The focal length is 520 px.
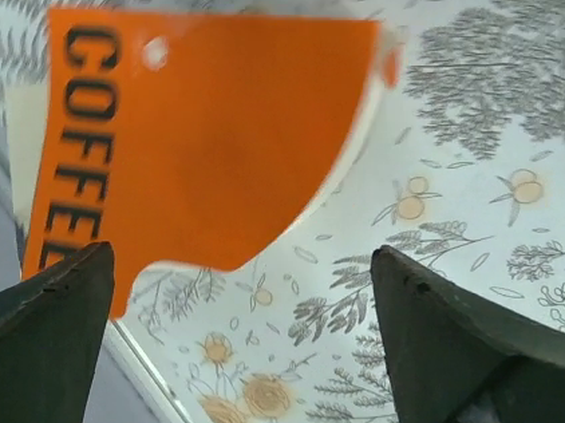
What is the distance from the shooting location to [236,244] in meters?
0.189

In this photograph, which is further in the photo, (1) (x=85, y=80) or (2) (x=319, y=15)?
(2) (x=319, y=15)

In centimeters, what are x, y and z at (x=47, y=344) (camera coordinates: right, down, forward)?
(-4.6, 2.6, 9.9)

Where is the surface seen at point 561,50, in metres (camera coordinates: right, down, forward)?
(0.106, -0.062, 0.203)

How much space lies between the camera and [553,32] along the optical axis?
0.660 ft

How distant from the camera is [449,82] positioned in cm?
21.7

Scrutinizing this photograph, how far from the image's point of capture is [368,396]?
0.280 metres

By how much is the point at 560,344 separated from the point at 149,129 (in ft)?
0.502

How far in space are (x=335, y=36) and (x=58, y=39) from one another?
110 mm

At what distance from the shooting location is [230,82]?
7.14 inches

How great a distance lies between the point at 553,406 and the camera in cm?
6.5

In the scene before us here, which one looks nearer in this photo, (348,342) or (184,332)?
(348,342)

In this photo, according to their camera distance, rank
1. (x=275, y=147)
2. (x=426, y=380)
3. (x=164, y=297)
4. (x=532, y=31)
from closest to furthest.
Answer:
(x=426, y=380) → (x=275, y=147) → (x=532, y=31) → (x=164, y=297)

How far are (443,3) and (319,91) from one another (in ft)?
0.245

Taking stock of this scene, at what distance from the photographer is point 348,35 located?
0.167 m

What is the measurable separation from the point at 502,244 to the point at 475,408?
0.162 m

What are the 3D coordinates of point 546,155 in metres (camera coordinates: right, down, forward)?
(0.107, -0.023, 0.217)

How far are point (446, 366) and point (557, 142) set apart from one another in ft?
0.499

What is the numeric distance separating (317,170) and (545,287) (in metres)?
0.126

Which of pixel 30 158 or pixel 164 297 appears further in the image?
pixel 164 297

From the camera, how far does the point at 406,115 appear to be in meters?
0.226

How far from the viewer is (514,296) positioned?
0.790ft

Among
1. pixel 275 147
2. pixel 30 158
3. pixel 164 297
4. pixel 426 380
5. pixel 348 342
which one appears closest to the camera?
pixel 426 380
